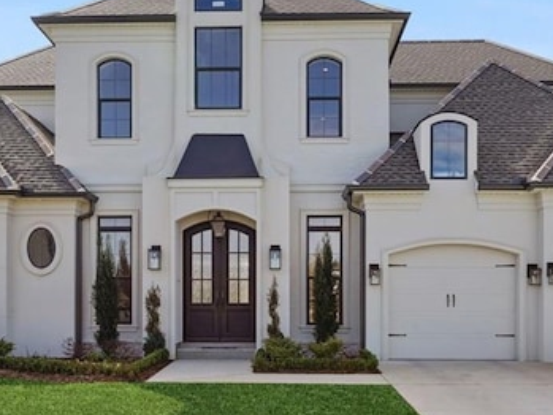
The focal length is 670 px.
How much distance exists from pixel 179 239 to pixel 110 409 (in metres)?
6.26

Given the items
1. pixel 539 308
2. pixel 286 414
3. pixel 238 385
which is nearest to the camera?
pixel 286 414

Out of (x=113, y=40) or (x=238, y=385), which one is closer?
(x=238, y=385)

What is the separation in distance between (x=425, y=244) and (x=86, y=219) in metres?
7.69

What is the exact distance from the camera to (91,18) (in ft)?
50.1

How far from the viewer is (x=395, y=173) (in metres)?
14.4

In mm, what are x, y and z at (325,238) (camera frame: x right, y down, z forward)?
(1127, 707, 15450)

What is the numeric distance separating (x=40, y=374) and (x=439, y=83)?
1209cm

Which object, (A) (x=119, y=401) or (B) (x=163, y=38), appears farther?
(B) (x=163, y=38)

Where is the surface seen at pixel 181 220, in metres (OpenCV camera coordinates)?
(-2.15, 0.30, 15.13)

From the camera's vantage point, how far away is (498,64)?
17105 mm

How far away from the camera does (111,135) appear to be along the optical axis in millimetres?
15639

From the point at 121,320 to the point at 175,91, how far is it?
5434 mm

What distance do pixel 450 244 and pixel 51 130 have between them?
10491 millimetres

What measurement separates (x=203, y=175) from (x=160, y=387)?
515 centimetres

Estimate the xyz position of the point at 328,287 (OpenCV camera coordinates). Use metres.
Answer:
(1.13, 1.73, 14.55)

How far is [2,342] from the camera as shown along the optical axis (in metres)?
13.4

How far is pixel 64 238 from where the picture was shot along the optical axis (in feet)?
49.0

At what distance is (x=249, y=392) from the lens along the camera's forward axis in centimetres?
1070

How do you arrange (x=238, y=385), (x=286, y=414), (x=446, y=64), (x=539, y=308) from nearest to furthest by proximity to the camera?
(x=286, y=414) < (x=238, y=385) < (x=539, y=308) < (x=446, y=64)

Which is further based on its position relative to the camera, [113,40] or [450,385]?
[113,40]

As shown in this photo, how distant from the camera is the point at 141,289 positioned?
15.4 metres

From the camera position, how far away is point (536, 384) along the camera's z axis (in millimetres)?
11689
